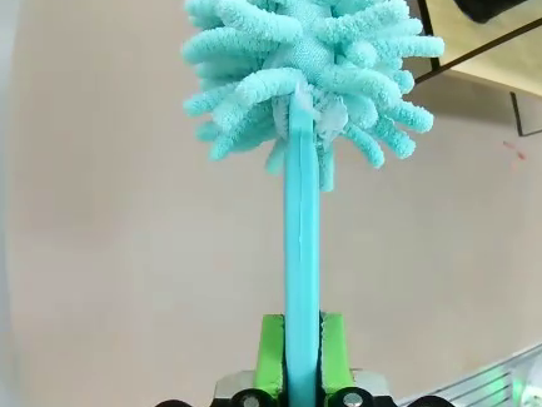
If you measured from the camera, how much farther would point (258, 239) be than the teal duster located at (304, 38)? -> 37.1 cm
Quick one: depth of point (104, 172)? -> 43.4 cm
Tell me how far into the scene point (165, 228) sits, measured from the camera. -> 45.4 cm
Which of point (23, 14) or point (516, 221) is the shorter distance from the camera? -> point (23, 14)
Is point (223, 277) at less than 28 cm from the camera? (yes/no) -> no
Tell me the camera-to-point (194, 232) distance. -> 46.7 cm
